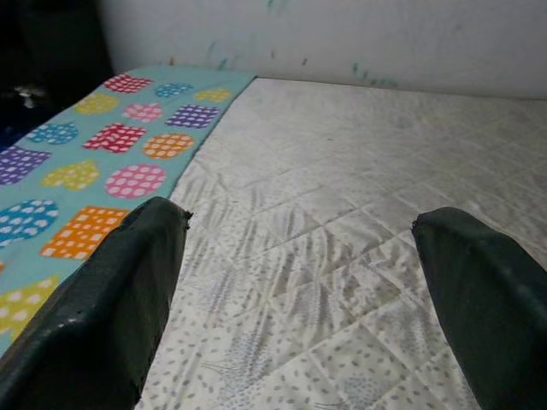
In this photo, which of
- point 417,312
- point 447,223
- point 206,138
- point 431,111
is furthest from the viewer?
point 431,111

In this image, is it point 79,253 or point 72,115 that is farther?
point 72,115

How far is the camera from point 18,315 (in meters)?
0.504

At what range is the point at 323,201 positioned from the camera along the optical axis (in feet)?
2.359

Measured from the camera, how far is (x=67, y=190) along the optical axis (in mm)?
745

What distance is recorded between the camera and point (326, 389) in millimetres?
424

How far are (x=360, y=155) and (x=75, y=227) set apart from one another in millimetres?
643

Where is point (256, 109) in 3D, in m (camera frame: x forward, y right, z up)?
(1.071, -0.051, 0.288)

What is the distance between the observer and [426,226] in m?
0.098

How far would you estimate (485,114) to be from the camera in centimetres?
106.5

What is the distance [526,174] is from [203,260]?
761mm

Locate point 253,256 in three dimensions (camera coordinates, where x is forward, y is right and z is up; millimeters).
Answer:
(598, -34, -91)

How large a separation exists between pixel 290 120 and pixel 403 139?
0.318 metres

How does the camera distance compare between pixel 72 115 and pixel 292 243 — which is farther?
pixel 72 115

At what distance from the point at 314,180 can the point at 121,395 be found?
72.7cm

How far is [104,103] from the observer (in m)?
1.072

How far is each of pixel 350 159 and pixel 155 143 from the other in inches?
19.66

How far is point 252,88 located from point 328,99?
266 mm

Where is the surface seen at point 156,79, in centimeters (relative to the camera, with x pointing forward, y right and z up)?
(122.2, -40.9, 43.5)

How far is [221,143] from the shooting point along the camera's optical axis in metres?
0.905

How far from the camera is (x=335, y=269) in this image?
577 mm

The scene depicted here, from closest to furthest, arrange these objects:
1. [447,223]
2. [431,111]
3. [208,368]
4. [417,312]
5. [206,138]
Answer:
[447,223], [208,368], [417,312], [206,138], [431,111]
